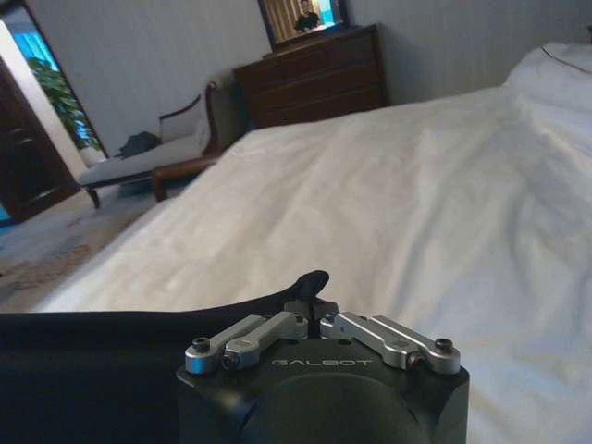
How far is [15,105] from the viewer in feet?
13.352

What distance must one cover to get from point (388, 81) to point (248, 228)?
9.063 feet

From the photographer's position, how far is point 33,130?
4.229 m

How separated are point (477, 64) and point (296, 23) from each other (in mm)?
1499

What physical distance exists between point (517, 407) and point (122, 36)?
13.555 feet

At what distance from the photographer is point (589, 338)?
0.353 meters

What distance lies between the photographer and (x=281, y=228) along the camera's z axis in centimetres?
73.9

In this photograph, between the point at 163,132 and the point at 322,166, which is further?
the point at 163,132

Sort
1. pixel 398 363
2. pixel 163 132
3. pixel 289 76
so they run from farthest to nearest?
1. pixel 163 132
2. pixel 289 76
3. pixel 398 363

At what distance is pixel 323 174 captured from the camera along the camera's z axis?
919mm

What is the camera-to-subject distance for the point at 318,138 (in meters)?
1.225

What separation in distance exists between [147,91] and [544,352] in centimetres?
403.1

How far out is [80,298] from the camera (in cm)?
71.0

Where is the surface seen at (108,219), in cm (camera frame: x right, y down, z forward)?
(-167.6, -5.0, 330.6)

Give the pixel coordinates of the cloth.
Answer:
(93,356)

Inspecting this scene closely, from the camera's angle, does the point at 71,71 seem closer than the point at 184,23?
No

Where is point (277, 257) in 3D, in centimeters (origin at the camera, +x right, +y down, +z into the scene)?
(-2.4, 5.8, 64.1)

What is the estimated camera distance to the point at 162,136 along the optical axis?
3778 mm
